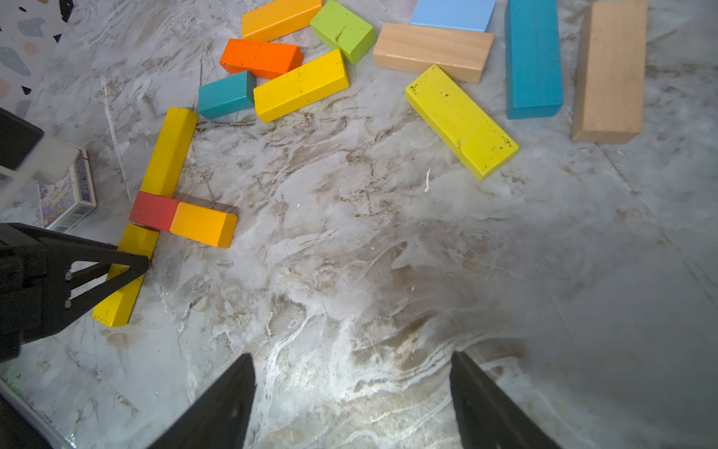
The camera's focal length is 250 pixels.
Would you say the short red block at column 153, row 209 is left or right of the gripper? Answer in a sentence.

The short red block at column 153, row 209 is positioned to the gripper's left.

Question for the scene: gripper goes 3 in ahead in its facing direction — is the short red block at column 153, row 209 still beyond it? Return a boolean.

true

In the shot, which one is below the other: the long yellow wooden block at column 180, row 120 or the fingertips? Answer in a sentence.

The fingertips appear below the long yellow wooden block at column 180, row 120 in the shot.

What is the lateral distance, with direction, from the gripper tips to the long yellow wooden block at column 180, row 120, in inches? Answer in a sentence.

Taken left-right from the claw, the long yellow wooden block at column 180, row 120 is located 7.3 in to the left.

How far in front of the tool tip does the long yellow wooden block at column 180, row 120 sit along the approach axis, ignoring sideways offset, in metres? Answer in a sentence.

The forward offset of the long yellow wooden block at column 180, row 120 from the gripper's fingertips along the gripper's axis is 0.219 m.

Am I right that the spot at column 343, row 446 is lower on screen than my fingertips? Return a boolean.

True.

